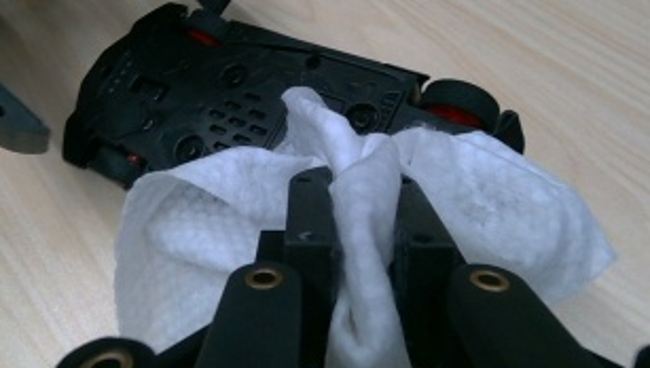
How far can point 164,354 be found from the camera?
0.06 meters

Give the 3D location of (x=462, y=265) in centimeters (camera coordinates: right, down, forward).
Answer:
(2.2, 1.3, 7.4)

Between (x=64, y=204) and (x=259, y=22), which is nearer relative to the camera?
(x=64, y=204)

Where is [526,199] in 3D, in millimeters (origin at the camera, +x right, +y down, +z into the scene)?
(41, 3, 97)

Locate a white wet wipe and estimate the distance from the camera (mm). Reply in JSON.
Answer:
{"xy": [490, 204], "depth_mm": 98}

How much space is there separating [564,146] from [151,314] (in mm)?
149

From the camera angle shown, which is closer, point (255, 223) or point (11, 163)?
point (255, 223)

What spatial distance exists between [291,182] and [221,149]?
0.05m

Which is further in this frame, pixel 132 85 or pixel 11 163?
pixel 11 163

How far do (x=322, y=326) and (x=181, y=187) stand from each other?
4.1cm

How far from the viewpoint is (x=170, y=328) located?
99 millimetres

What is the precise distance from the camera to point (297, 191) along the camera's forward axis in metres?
0.09

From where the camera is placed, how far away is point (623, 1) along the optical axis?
8.27 inches

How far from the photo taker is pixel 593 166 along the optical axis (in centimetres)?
16.5

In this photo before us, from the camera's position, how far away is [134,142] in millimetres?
140

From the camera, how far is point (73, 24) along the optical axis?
210 millimetres

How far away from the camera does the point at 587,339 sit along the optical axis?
0.442 feet

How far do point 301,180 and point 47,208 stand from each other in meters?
0.12
